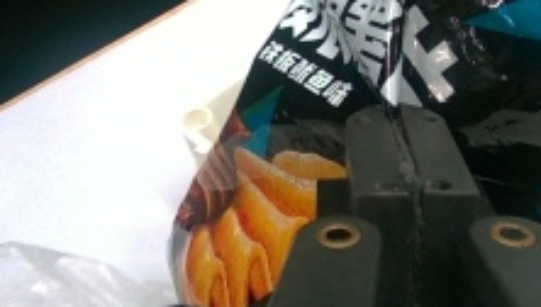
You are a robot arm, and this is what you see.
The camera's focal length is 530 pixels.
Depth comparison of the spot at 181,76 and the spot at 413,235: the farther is the spot at 181,76.
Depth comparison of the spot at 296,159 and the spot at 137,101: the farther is the spot at 137,101.
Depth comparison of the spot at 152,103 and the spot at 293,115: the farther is the spot at 152,103.
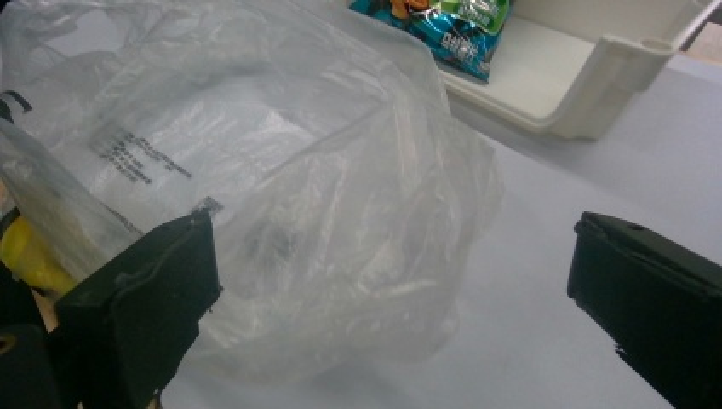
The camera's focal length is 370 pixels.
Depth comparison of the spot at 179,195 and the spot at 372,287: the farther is the spot at 179,195.
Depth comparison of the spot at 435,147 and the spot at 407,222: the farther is the spot at 435,147.
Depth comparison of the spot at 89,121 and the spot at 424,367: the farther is the spot at 89,121.
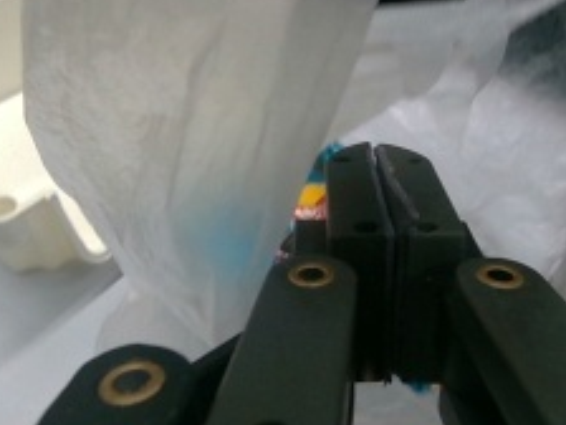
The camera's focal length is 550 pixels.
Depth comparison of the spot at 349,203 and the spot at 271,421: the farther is the spot at 349,203.
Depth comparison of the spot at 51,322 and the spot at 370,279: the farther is the spot at 51,322.
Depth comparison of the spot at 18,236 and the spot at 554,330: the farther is the spot at 18,236.
